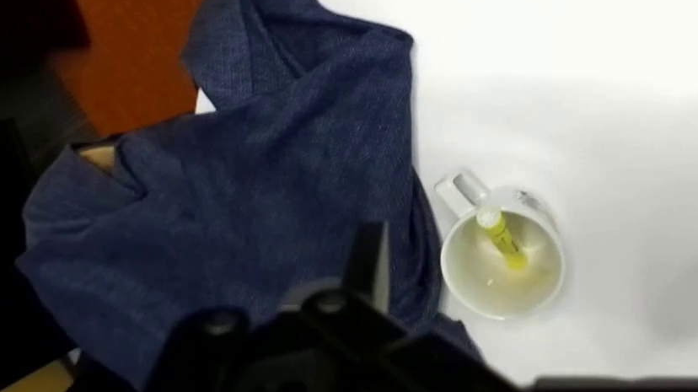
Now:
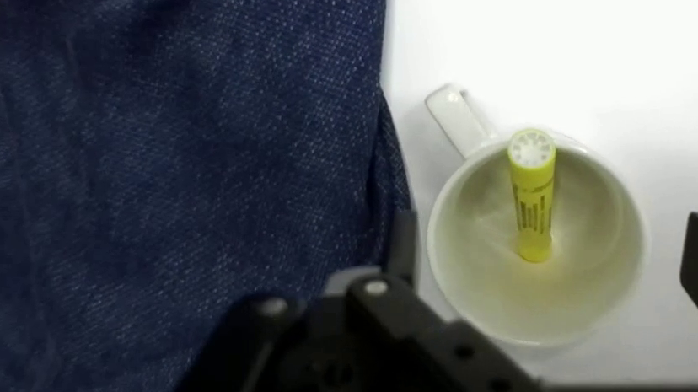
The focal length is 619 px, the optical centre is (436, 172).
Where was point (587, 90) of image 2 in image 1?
[538, 162]
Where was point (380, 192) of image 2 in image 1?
[418, 232]
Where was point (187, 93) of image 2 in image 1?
[299, 182]
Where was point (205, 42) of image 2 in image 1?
[308, 153]
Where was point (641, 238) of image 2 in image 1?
[560, 257]
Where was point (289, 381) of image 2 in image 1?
on the gripper
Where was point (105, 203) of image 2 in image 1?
[256, 248]
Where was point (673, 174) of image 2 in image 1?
[598, 209]
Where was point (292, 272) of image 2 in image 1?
hidden
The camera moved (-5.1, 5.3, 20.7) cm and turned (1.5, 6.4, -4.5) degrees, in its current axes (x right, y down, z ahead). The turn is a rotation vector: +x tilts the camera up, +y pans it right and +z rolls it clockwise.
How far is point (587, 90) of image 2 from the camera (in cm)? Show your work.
Same point in image 1: (538, 162)
Lens distortion: small
With the camera's turn undone = (538, 162) rotated by (-1.5, -6.4, 4.5) degrees = (468, 183)
Parallax in x = 468 - 587 = -119 px
Pixels from centre = 468 - 436 = 32 px
Depth = (focal length × move right - pixels from centre × move ahead) / parallax = (619 × (-5.1) - 32 × 20.7) / (-119) = (-3156.9 - 662.4) / (-119) = -3819.3 / (-119) = 32.1 cm
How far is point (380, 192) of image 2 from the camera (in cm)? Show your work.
Same point in image 1: (418, 232)
Lens distortion: small
With the camera's turn undone = (418, 232) rotated by (-1.5, -6.4, 4.5) degrees = (343, 245)
Parallax in y = 245 - 192 = 53 px
Pixels from centre = 245 - 172 = 73 px
Depth = (focal length × move down - pixels from centre × move ahead) / parallax = (619 × 5.3 - 73 × 20.7) / 53 = (3280.7 - 1511.1) / 53 = 1769.6 / 53 = 33.4 cm
